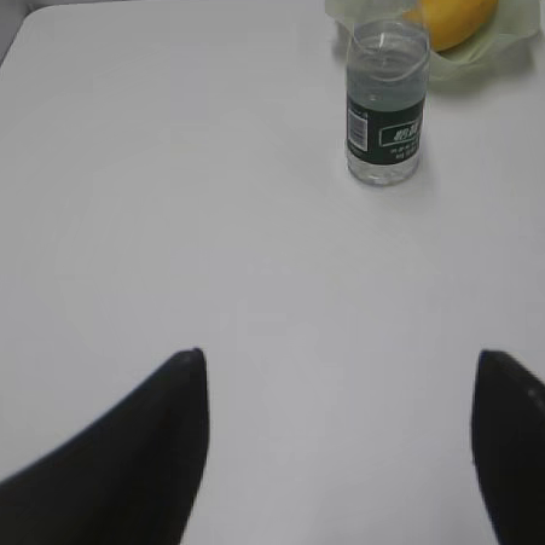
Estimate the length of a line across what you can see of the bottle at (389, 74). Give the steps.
True size ≈ 5.6 cm
Opposite edges: (347, 74), (428, 75)
Size in pixels = sqrt((428 - 347)^2 + (75 - 74)^2) = 81 px
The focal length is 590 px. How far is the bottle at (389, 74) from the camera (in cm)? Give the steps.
Depth = focal length * true size / size in pixels = 590 * 5.6 / 81 = 40.8 cm
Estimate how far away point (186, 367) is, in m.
0.106
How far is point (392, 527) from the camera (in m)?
0.316
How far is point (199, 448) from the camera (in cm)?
11.3
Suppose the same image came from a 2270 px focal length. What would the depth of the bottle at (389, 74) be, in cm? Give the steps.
Depth = focal length * true size / size in pixels = 2270 * 5.6 / 81 = 156.9 cm
